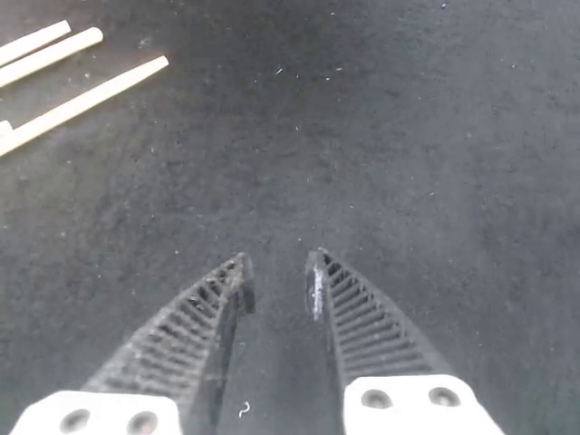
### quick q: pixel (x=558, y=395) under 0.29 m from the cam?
yes

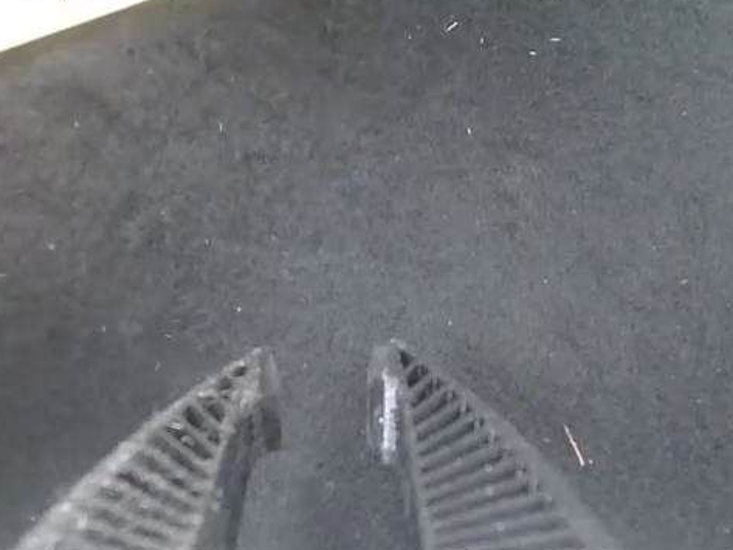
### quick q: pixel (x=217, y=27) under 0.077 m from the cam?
no

